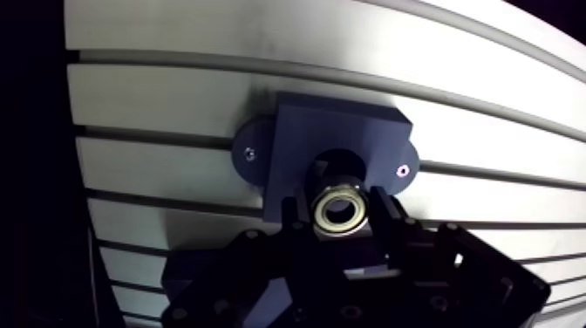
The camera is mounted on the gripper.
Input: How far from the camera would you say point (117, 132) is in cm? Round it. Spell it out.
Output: twenty centimetres
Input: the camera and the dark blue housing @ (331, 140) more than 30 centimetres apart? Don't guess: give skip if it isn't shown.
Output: no
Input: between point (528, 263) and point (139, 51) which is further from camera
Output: point (528, 263)
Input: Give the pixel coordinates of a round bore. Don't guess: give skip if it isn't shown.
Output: (337, 163)
